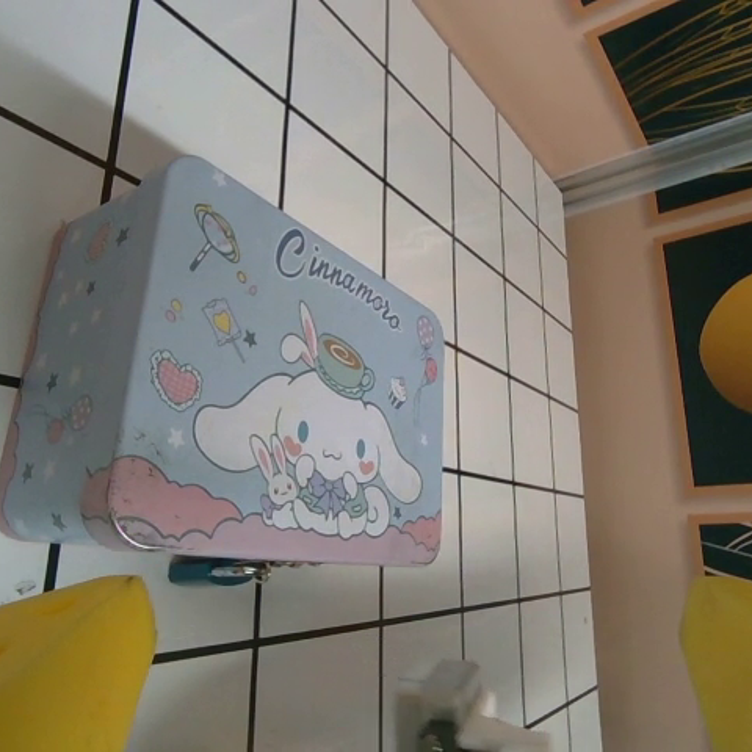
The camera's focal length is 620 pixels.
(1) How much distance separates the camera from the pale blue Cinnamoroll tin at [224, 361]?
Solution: about 20.5 cm
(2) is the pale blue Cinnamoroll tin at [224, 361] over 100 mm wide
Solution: yep
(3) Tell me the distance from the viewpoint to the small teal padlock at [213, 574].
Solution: about 24.5 cm
